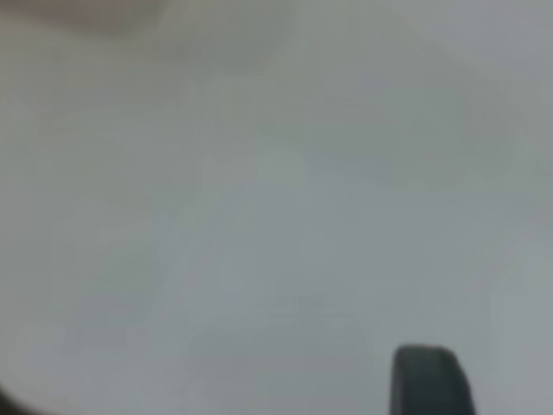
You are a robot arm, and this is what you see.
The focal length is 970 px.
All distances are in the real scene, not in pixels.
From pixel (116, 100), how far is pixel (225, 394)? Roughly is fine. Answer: approx. 0.15 metres
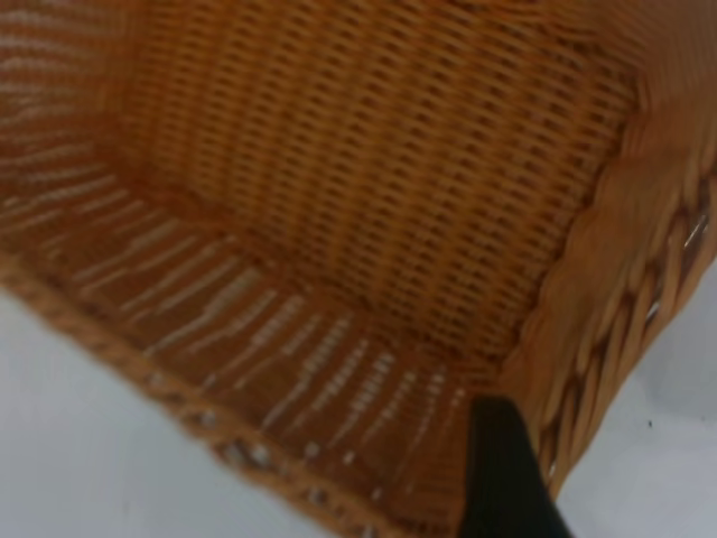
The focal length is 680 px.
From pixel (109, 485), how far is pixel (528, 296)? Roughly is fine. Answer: approx. 0.26 metres
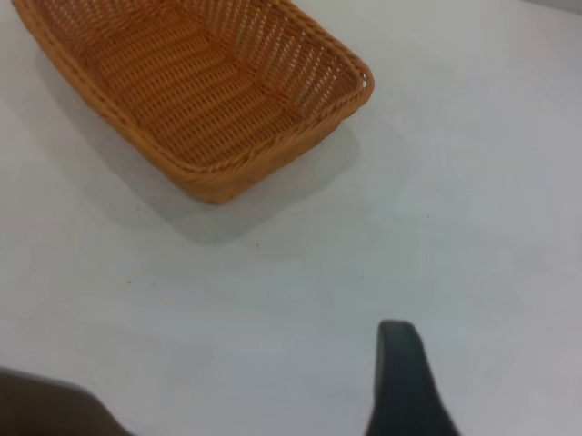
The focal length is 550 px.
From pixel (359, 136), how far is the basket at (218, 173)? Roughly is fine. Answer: approx. 0.20 metres
